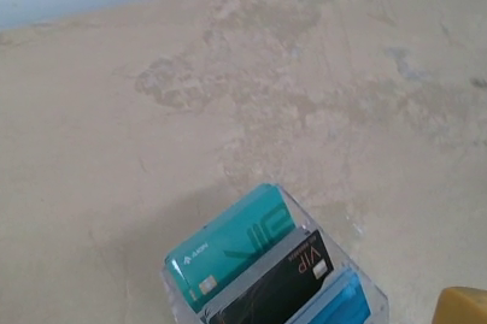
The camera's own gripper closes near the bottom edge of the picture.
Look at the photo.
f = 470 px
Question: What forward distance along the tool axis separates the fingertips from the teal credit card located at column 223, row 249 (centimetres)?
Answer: 16.3 centimetres

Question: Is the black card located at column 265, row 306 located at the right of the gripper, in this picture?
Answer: Yep

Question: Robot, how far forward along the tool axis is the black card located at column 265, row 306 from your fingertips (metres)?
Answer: 0.139 metres

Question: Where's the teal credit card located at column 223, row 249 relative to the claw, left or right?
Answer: Right

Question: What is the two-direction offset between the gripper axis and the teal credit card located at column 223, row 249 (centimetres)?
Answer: Right: 1.8 centimetres; down: 11.6 centimetres

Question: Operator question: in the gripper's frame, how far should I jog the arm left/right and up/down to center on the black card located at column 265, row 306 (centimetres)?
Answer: Right: 4.3 centimetres; down: 13.9 centimetres

